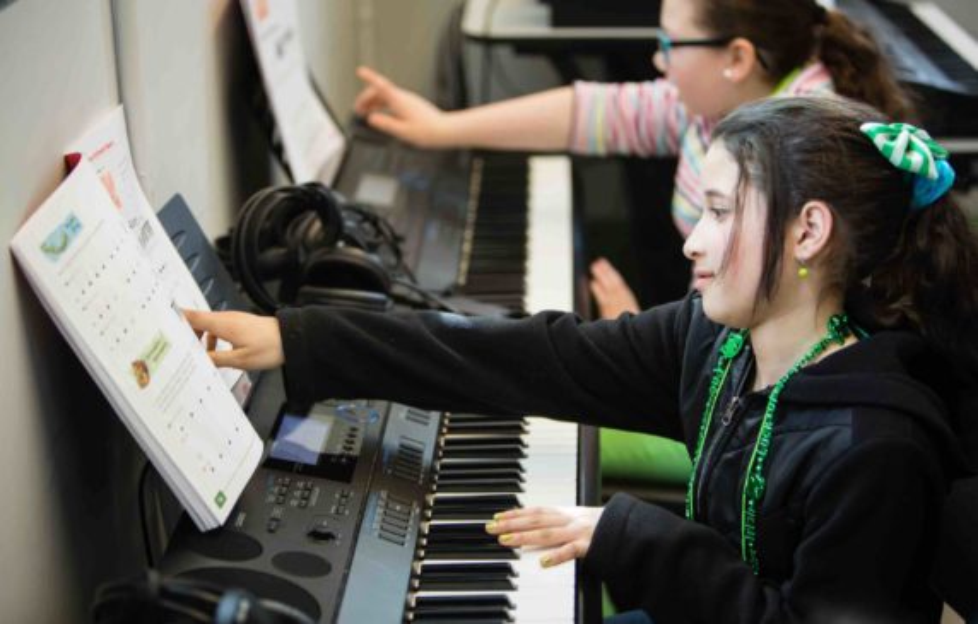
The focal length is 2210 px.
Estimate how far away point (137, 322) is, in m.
1.944
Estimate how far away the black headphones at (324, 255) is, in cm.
235.1
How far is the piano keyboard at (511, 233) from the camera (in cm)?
280.6
